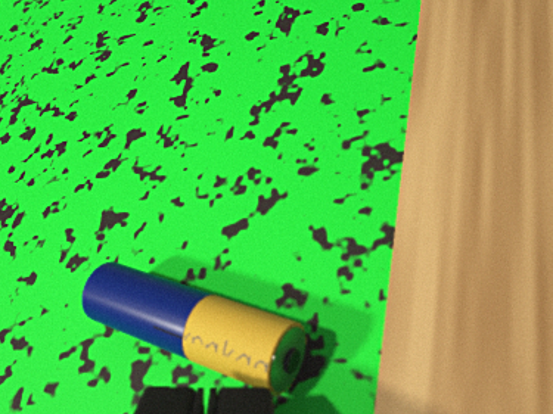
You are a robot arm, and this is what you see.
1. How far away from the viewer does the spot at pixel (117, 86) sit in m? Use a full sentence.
The depth at the spot at pixel (117, 86) is 0.188 m.
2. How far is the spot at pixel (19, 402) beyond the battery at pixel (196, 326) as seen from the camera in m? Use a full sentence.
The range offset of the spot at pixel (19, 402) beyond the battery at pixel (196, 326) is 0.022 m.
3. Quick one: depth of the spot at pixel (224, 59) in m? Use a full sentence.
The spot at pixel (224, 59) is at a depth of 0.176 m.
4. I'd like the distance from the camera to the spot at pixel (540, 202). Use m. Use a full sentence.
The camera is separated from the spot at pixel (540, 202) by 0.114 m.
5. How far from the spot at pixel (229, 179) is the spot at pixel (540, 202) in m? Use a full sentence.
The vector from the spot at pixel (540, 202) to the spot at pixel (229, 179) has a length of 0.073 m.
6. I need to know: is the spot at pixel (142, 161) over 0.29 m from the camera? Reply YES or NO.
NO
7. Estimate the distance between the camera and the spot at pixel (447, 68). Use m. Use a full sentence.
Looking through the camera, the spot at pixel (447, 68) is about 0.140 m away.
